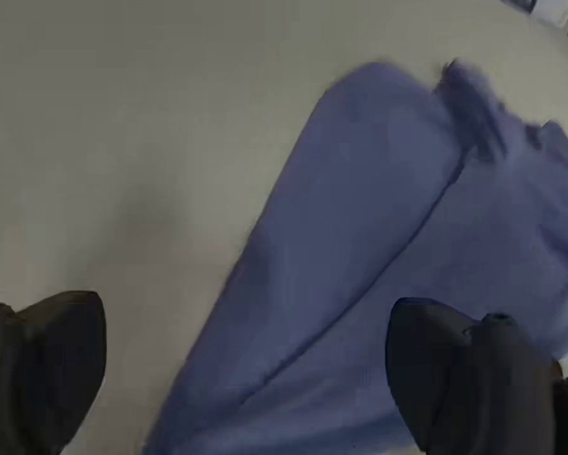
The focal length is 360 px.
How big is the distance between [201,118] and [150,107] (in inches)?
1.99

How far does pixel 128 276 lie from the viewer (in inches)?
9.63

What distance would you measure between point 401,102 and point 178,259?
0.312 meters

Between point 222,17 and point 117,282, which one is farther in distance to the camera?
point 222,17

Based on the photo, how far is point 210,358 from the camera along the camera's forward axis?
0.782 feet

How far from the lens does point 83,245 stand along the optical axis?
242mm

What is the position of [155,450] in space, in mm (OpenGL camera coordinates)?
(-80, -155, -207)

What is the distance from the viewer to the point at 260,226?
0.287 metres

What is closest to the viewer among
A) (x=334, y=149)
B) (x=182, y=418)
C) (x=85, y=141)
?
(x=182, y=418)

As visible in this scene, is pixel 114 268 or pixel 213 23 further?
pixel 213 23

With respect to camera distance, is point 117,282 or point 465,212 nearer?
point 117,282

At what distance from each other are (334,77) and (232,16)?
0.164 meters

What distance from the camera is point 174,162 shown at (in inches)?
11.41

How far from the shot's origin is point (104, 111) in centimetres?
29.1

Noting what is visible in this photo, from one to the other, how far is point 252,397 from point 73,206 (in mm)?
194

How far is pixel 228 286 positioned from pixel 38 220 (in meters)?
0.156

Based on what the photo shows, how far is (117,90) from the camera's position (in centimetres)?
30.6

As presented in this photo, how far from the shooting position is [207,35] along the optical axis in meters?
0.377

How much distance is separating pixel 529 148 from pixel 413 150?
0.713ft

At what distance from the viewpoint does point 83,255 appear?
9.42 inches

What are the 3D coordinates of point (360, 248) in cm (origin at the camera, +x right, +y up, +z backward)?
(6.4, -1.9, -30.3)

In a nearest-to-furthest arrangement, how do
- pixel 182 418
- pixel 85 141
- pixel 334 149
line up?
1. pixel 182 418
2. pixel 85 141
3. pixel 334 149

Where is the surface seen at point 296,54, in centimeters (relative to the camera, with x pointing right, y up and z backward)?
(1.9, 20.8, -40.0)
